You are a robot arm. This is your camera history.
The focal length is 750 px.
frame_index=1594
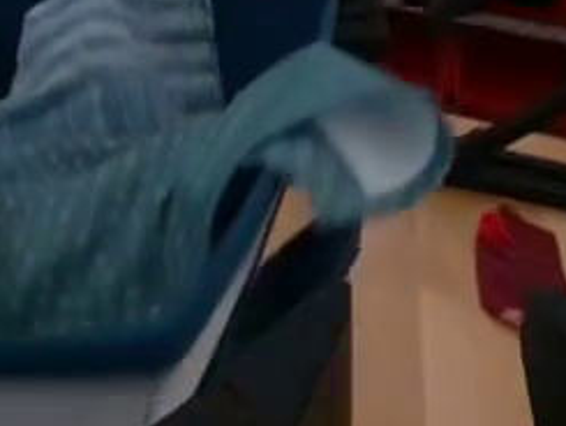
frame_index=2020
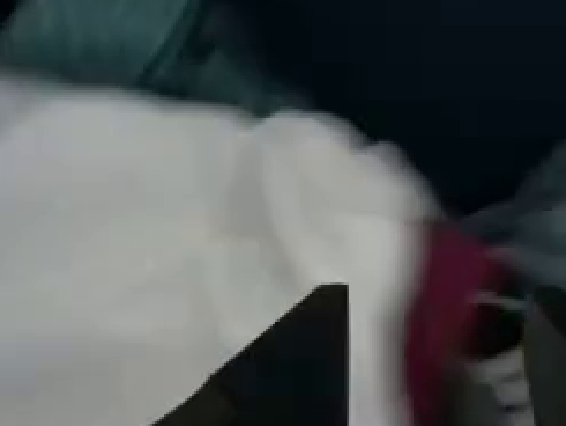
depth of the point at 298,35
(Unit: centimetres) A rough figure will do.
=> The camera is 26 cm from the point at 298,35.
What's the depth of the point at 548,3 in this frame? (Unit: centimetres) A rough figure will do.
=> 20 cm.
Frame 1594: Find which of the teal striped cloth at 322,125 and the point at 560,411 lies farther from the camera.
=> The teal striped cloth at 322,125 is deeper.
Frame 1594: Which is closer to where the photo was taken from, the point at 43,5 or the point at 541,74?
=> The point at 43,5 is the nearer one.
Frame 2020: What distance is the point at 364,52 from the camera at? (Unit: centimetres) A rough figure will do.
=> The depth is 25 cm.
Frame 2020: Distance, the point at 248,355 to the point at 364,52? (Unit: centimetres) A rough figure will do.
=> About 18 cm apart.
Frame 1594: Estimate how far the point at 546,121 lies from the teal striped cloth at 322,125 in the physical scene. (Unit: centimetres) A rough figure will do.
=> Approximately 55 cm.
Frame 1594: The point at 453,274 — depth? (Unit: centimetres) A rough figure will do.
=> Depth: 60 cm.
